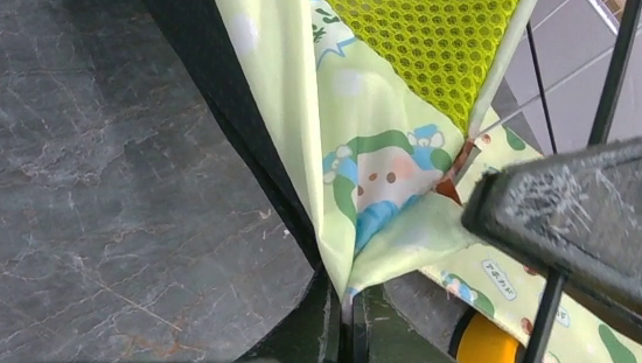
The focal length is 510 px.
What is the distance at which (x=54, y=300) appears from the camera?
0.310m

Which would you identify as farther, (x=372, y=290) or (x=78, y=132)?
(x=78, y=132)

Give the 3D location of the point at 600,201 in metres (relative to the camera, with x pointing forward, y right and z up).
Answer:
(0.099, 0.057, -0.004)

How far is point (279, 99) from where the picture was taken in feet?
0.399

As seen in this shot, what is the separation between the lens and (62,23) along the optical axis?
1.297 feet

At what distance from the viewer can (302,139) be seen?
0.117 meters

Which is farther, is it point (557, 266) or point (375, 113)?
point (375, 113)

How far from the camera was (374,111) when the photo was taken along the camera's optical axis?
0.395 ft

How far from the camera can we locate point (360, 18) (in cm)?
14.6

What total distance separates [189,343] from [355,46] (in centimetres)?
27.8

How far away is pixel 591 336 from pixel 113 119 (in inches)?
19.46

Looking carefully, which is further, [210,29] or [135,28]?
[135,28]

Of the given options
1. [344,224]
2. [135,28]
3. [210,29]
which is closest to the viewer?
[344,224]

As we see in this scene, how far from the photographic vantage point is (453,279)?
1.526 feet

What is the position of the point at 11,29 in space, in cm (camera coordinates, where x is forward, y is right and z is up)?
(37.1, -21.6, 10.6)

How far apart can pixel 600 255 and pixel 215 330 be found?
0.996ft

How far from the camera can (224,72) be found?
135 millimetres

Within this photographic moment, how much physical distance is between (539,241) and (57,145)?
34.0 cm

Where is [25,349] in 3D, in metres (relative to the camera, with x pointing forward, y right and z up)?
(0.292, -0.168, -0.096)

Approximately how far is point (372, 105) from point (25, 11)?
0.361 m

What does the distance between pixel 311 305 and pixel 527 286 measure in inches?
17.95

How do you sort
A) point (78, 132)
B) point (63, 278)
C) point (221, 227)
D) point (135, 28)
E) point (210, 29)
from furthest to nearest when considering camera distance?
point (135, 28) → point (221, 227) → point (78, 132) → point (63, 278) → point (210, 29)

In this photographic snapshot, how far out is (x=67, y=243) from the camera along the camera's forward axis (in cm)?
32.9
